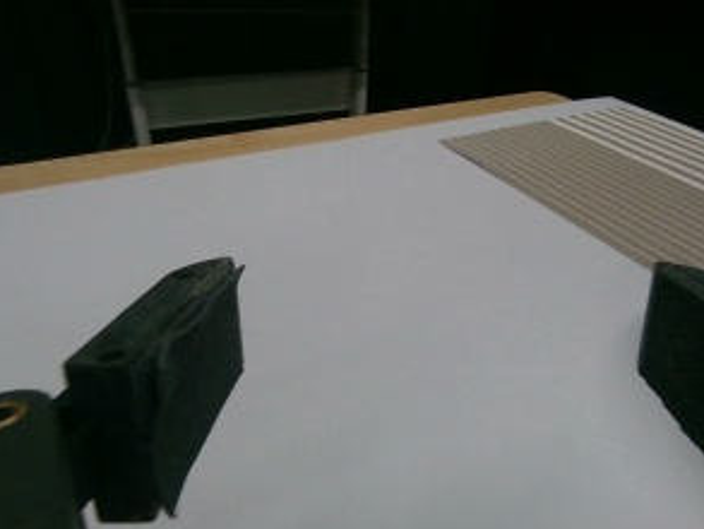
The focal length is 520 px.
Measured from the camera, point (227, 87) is 164.3 cm away.
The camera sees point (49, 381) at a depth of 23.8 cm.
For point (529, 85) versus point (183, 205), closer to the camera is point (183, 205).
